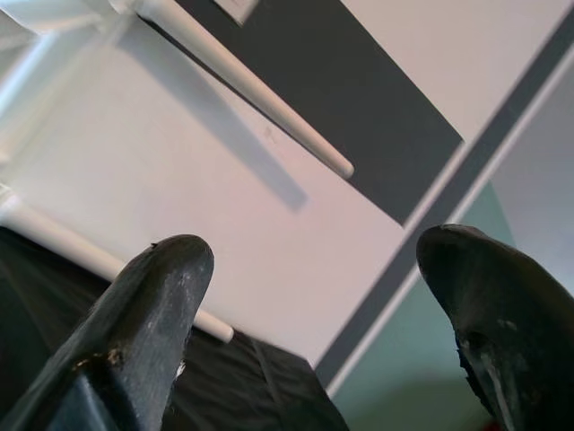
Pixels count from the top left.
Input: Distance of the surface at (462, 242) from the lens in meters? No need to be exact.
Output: 0.08
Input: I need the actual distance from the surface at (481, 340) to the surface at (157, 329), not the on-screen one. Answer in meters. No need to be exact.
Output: 0.06
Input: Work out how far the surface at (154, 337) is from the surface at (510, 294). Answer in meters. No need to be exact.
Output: 0.07
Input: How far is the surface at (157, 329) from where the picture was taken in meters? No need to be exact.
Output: 0.07
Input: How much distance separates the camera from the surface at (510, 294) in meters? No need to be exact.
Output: 0.07
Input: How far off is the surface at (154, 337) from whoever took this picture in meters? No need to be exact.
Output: 0.07
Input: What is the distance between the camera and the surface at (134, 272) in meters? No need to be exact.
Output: 0.07
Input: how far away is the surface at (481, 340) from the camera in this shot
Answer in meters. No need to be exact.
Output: 0.07
